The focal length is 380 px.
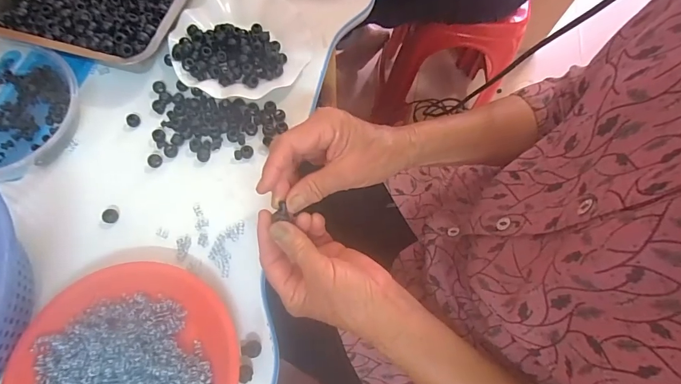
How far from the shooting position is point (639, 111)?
25.6 cm

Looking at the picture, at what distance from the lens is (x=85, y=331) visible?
328 millimetres

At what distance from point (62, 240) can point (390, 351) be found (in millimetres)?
357

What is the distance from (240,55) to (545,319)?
0.435 metres

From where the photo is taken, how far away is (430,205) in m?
0.493

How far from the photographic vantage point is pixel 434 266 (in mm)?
415

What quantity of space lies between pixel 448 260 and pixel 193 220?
0.282 m

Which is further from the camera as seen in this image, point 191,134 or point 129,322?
point 191,134

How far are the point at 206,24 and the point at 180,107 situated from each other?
0.136 metres

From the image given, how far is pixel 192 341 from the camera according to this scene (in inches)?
13.90

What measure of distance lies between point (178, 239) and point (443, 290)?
0.941 ft

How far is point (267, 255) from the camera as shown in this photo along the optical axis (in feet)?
1.060

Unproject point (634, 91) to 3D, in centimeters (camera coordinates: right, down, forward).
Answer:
(19.1, -6.6, 25.9)

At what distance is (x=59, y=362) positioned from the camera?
1.050ft

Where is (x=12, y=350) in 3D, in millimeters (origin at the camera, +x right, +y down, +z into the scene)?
(-288, 139, 311)

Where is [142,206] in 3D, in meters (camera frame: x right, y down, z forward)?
(-0.223, 0.017, 0.407)

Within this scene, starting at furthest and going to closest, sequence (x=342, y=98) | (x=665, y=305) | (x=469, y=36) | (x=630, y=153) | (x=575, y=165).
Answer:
(x=342, y=98), (x=469, y=36), (x=575, y=165), (x=630, y=153), (x=665, y=305)

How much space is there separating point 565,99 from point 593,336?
0.764 feet

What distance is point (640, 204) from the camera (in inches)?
8.72

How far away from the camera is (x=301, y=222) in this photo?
13.01 inches

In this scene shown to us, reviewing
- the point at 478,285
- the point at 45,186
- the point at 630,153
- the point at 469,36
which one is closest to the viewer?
the point at 630,153

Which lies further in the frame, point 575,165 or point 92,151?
point 92,151

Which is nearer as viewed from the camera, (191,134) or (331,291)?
(331,291)
